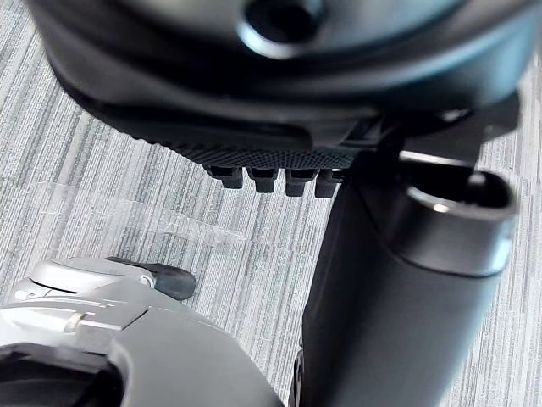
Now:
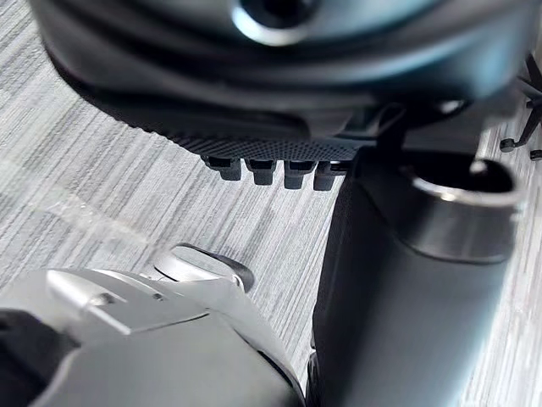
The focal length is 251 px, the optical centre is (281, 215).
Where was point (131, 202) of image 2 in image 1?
[221, 200]
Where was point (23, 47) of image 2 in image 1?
hidden
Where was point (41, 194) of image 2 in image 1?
[153, 211]
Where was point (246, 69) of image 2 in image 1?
moved
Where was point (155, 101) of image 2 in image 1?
on the gripper
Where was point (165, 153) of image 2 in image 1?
hidden
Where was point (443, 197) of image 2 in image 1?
moved
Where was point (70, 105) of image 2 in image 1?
hidden
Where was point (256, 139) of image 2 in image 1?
on the gripper
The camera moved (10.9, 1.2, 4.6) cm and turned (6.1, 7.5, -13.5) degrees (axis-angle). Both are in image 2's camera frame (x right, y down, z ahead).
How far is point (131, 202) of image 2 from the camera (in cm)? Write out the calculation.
In image 1: (221, 200)
Lens distortion: small
Corrected for the turn = (221, 200) rotated by (-6.1, -7.5, 13.5) degrees = (188, 208)
Shift in x = 188 - 131 = 57 px
Pixels from centre = 188 - 281 = -93 px
Depth = (focal length · move right - pixels from centre · move ahead) / shift = (251 · 10.9 - (-93) · 4.6) / 57 = (2735.9 - (-427.8)) / 57 = 3163.7 / 57 = 55.5 cm
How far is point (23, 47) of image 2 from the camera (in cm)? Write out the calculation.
In image 1: hidden, so can't triangulate
Depth ≈ 49.7 cm
